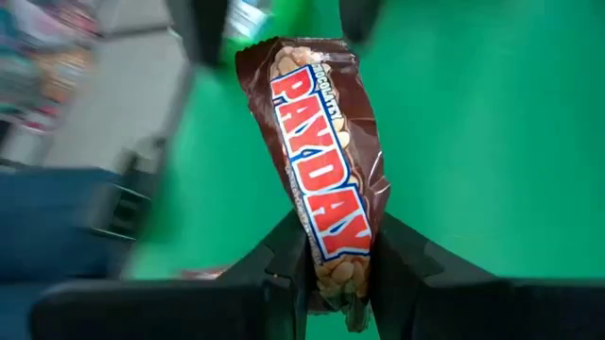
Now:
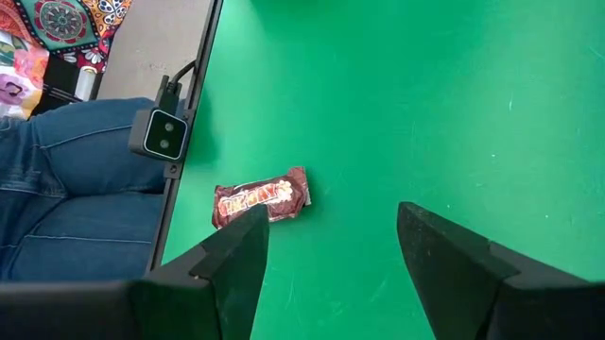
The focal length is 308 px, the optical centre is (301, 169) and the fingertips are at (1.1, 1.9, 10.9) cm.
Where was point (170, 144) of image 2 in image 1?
[124, 224]
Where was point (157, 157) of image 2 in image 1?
[109, 236]
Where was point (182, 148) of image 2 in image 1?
[138, 227]
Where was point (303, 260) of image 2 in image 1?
out of view
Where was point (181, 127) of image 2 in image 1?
[141, 205]
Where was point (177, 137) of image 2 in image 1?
[135, 216]
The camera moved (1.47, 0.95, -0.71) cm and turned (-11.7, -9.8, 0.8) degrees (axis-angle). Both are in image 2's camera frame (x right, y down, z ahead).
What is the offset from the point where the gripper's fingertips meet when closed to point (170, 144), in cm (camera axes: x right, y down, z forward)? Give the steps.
Match in image 1: (124, 224)
Lens distortion: too large to triangulate
Estimated depth ≈ 31.3 cm
Right of the camera = (x - centre x) × depth / focal length = (170 - 301) × 31.3 / 308 = -13.3 cm
Down from the camera = (y - centre y) × depth / focal length = (144 - 169) × 31.3 / 308 = -2.5 cm
From the fingertips = (right, down, depth) - fingertips = (-13.3, -2.5, 31.3) - (1.1, 1.9, 10.9) = (-14.4, -4.4, 20.4) cm
Would the fingertips close on that exact spot? no
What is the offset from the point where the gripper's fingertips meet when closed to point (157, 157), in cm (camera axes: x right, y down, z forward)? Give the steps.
Match in image 1: (109, 236)
Lens distortion: too large to triangulate
Estimated depth ≈ 30.1 cm
Right of the camera = (x - centre x) × depth / focal length = (157 - 301) × 30.1 / 308 = -14.1 cm
Down from the camera = (y - centre y) × depth / focal length = (157 - 169) × 30.1 / 308 = -1.2 cm
From the fingertips = (right, down, depth) - fingertips = (-14.1, -1.2, 30.1) - (1.1, 1.9, 10.9) = (-15.2, -3.1, 19.2) cm
Would the fingertips close on that exact spot? no
